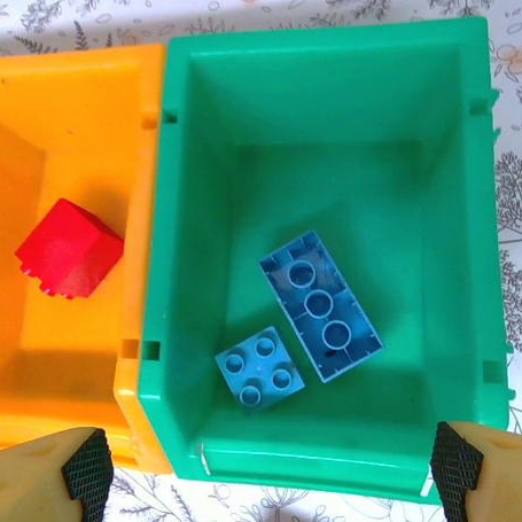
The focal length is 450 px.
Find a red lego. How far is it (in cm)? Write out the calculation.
Position in the image: (70, 251)
Edges: (40, 287), (98, 219)
Apparent span = √((98 - 40)² + (287 - 219)²) = 89 px
Actual span ≈ 4.5 cm
Distance from the camera = focal length × actual span / apparent span = 450 × 4.5 / 89 = 22.8 cm
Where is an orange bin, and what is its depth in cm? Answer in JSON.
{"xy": [4, 364], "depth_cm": 24.4}
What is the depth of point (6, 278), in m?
0.242
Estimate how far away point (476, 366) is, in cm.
14.0
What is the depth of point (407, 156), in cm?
23.0
